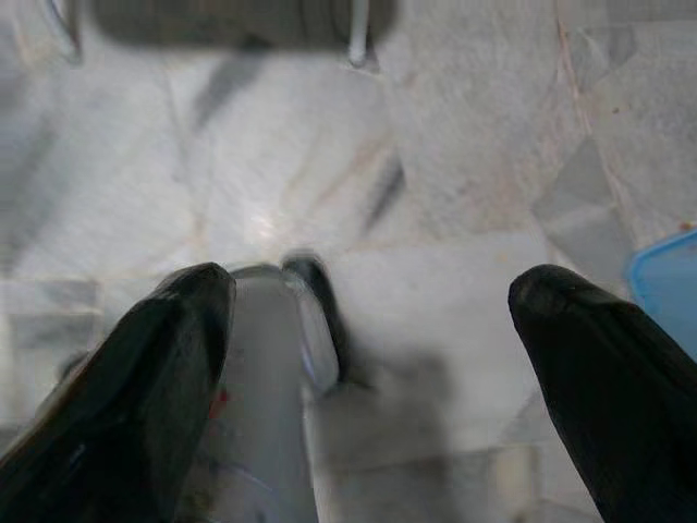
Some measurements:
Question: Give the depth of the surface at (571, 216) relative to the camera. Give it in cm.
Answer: In camera coordinates, the surface at (571, 216) has a depth of 65.9 cm.

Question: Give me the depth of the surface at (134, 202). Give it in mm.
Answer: The camera sees the surface at (134, 202) at a depth of 610 mm.

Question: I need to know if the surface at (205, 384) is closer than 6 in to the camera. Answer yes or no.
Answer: Yes

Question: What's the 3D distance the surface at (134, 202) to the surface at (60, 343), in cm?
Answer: Going straight from the surface at (134, 202) to the surface at (60, 343) covers 21.7 cm.

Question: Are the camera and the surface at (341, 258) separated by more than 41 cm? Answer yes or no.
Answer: Yes

